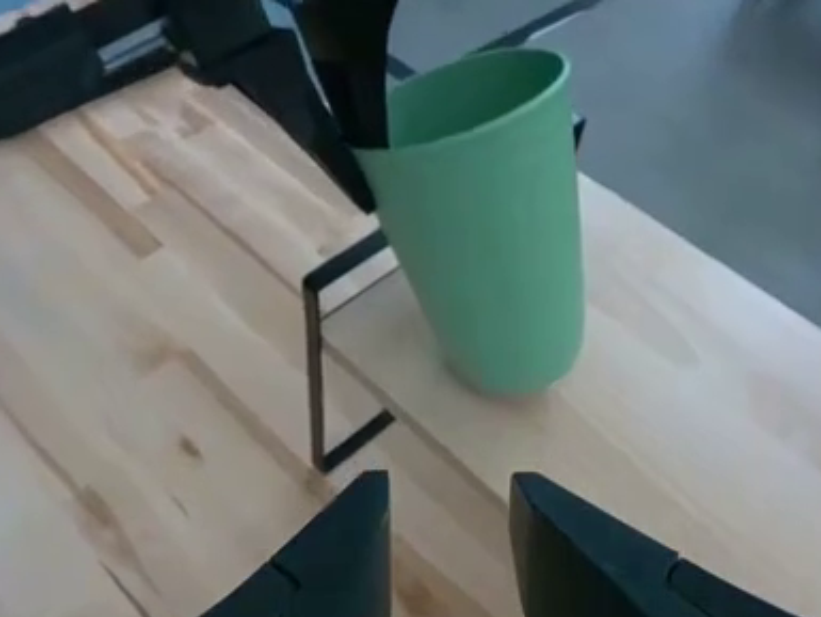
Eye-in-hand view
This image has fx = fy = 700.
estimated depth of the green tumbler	24.0 centimeters.
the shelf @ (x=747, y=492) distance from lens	30.1 centimeters.
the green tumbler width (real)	7.5 centimeters.
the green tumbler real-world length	13.6 centimeters.
